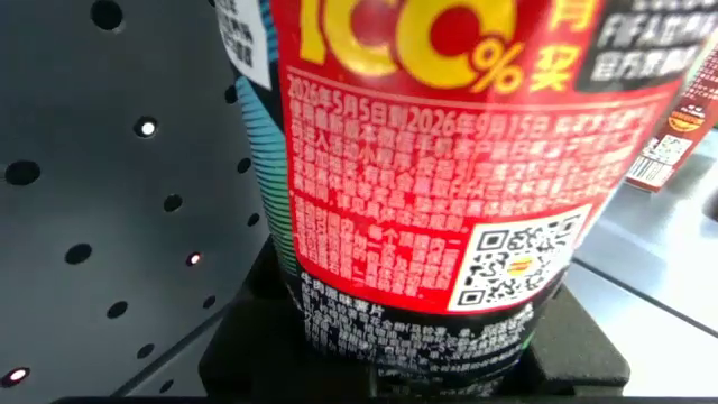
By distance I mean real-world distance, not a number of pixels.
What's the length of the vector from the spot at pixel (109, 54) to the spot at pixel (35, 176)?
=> ~1.4 inches
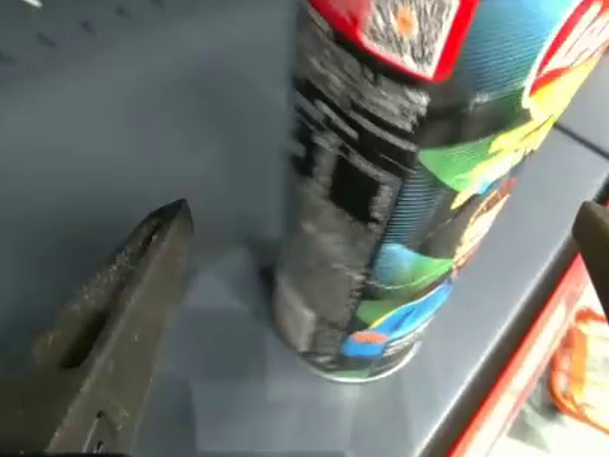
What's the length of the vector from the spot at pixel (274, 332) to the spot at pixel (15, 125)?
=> ~7.5 inches
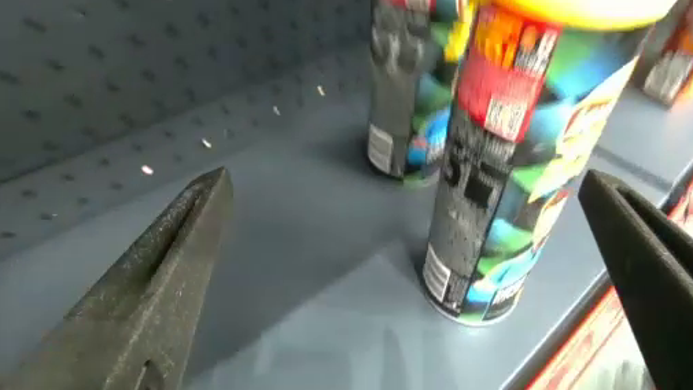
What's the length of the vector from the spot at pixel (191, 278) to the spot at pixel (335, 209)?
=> ~10.4 inches
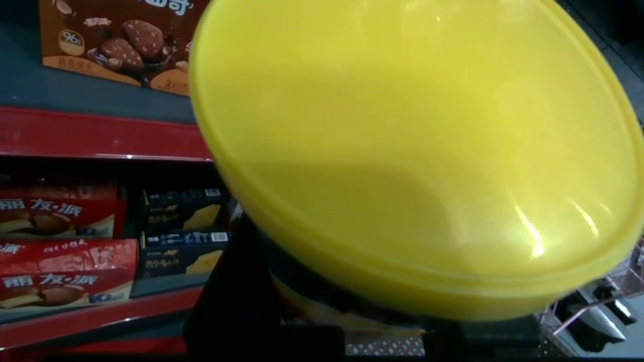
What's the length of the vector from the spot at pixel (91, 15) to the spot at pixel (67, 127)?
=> ~3.9 inches
